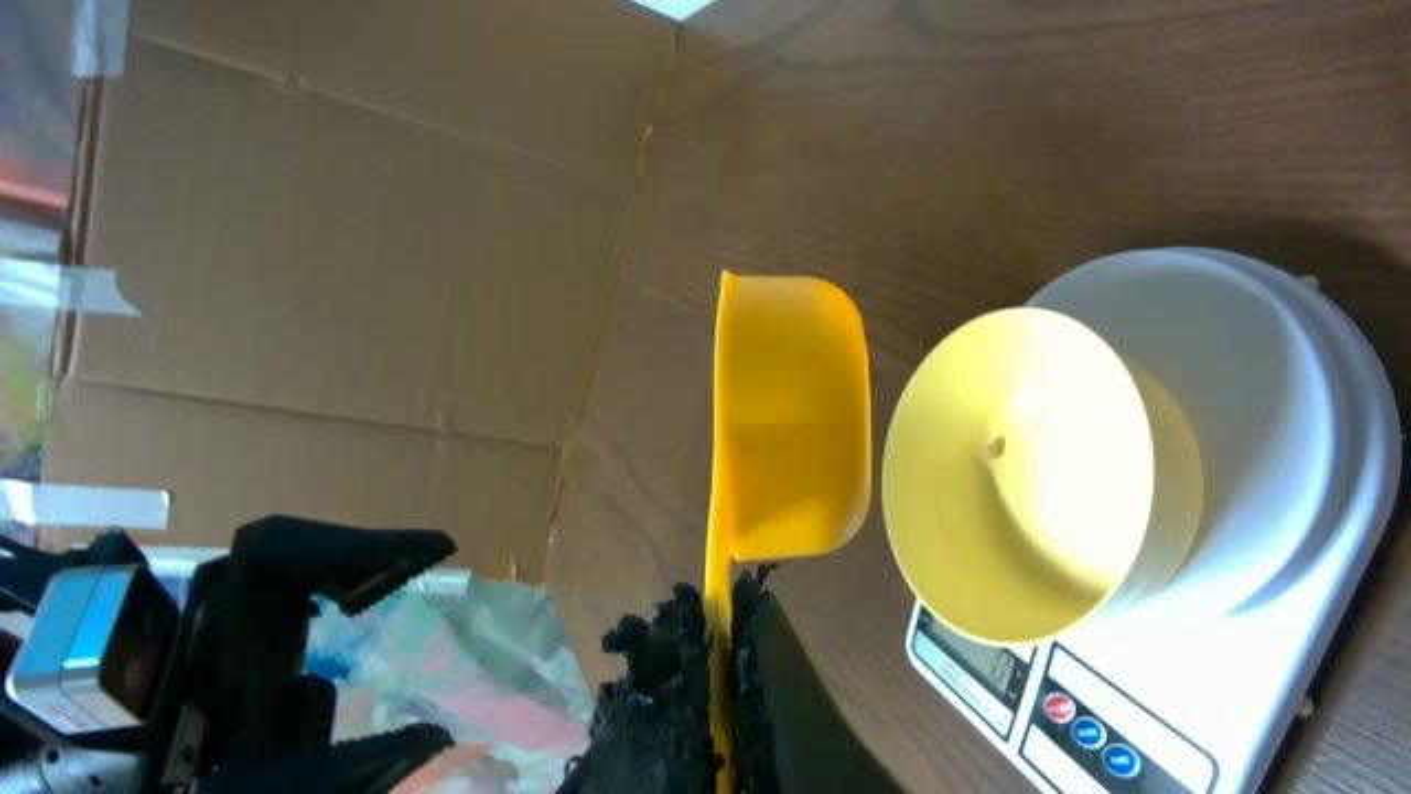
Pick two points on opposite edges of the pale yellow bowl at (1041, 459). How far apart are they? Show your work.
Actual size: about 11.2 cm
Edge pixels: (961, 329), (1101, 609)
Size in pixels = sqrt((1101 - 961)^2 + (609 - 329)^2) = 313 px
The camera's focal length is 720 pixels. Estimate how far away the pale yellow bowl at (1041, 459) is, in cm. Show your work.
Distance = focal length * actual size / size in pixels = 720 * 11.2 / 313 = 25.8 cm
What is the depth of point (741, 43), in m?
0.739
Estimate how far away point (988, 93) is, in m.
0.407
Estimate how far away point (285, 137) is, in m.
0.810
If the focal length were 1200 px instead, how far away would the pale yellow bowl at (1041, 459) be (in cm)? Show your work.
Distance = focal length * actual size / size in pixels = 1200 * 11.2 / 313 = 42.9 cm
